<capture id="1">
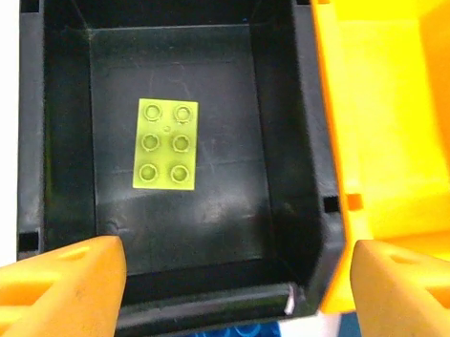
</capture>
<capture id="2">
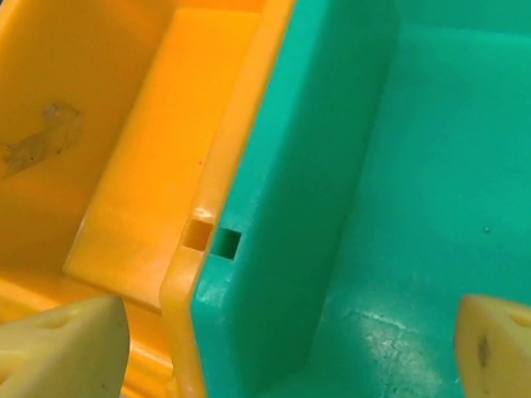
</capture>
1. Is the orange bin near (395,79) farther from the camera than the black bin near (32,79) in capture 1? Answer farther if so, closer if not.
farther
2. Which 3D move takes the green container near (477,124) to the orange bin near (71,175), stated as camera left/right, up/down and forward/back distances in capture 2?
168mm to the left / 22mm down / 32mm forward
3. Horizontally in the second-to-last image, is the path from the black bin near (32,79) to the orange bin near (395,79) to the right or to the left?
right
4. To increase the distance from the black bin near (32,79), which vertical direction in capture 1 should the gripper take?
down
